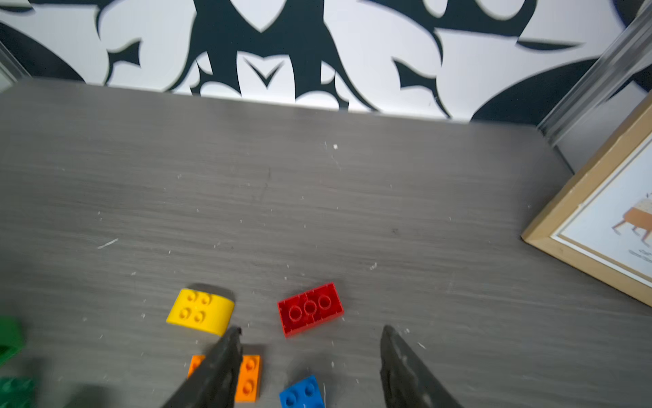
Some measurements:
What is the forward (approach-axis) distance from the jaw tips to the upturned red brick at pixel x=310, y=308?
A. 48 millimeters
B. 101 millimeters
C. 11 millimeters
D. 23 millimeters
B

how to center the jaws on the blue brick at pixel x=302, y=391? left or right, up or down, how much
A. 10 millimeters to the left and 124 millimeters down
B. 10 millimeters to the left and 124 millimeters up
A

Tell me how much farther the gripper must advance to line up with the blue brick at pixel x=302, y=391.
A. 82 millimeters
B. 22 millimeters
C. 42 millimeters
C

